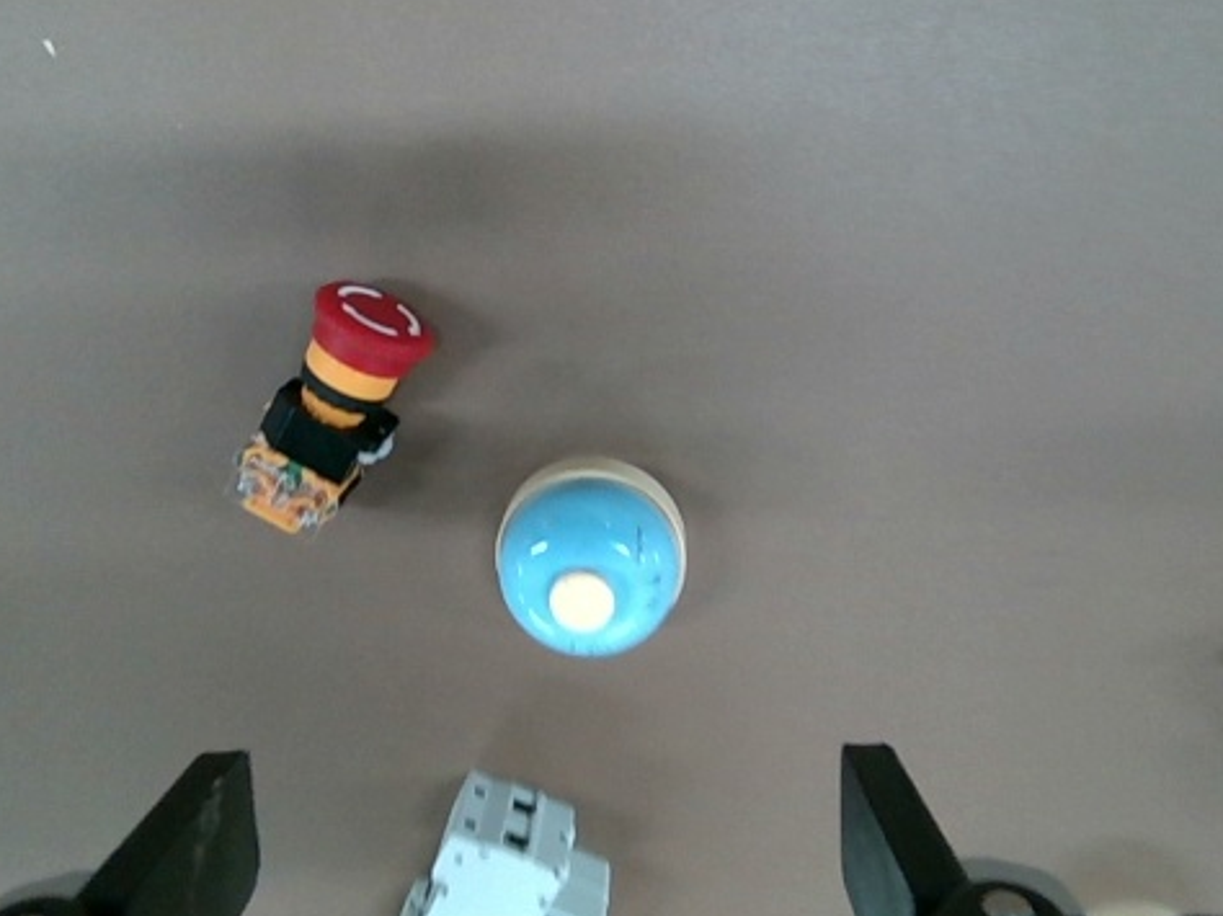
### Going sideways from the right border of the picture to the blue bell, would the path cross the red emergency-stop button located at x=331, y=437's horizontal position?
no

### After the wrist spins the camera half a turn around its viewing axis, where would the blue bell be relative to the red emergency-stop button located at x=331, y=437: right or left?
left

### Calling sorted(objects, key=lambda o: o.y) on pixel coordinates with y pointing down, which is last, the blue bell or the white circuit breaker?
the white circuit breaker

